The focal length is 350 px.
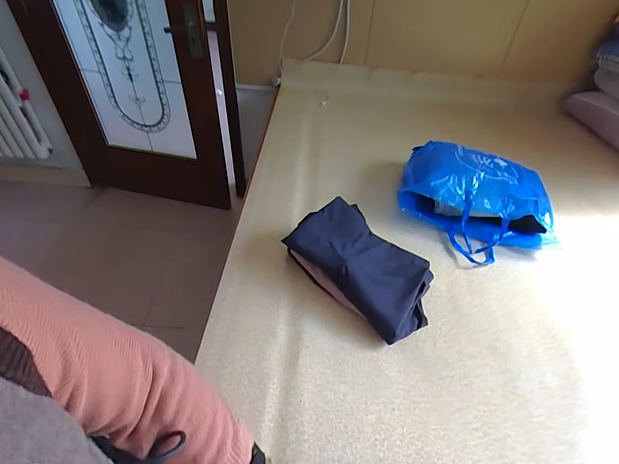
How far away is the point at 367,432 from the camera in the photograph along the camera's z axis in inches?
23.15

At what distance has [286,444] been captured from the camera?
1.847 feet

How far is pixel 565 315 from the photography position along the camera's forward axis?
2.669 ft

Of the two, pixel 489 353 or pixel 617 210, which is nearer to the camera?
pixel 489 353

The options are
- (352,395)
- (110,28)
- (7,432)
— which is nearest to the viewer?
(7,432)

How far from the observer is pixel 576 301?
0.85 metres

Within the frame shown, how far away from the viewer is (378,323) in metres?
0.71

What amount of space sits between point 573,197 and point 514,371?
2.395 feet

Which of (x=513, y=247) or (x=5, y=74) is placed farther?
(x=5, y=74)

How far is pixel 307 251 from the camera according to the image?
2.532ft

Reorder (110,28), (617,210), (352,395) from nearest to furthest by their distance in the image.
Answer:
(352,395) → (617,210) → (110,28)

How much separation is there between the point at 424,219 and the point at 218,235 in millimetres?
1171

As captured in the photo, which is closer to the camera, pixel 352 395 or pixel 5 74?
pixel 352 395

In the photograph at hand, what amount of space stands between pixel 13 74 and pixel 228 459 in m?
2.06

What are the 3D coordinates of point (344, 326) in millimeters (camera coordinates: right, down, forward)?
(74, 198, 733)

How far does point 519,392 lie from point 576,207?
28.27 inches

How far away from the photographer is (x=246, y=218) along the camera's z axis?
37.25 inches

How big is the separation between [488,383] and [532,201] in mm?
521

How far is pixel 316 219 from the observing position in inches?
32.32

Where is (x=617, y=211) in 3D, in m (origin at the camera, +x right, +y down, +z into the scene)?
(0.957, -0.064, 1.091)

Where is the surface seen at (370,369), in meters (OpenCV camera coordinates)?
(0.118, 0.263, 0.674)

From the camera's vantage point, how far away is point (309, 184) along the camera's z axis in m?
1.08

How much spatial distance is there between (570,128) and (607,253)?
820 millimetres
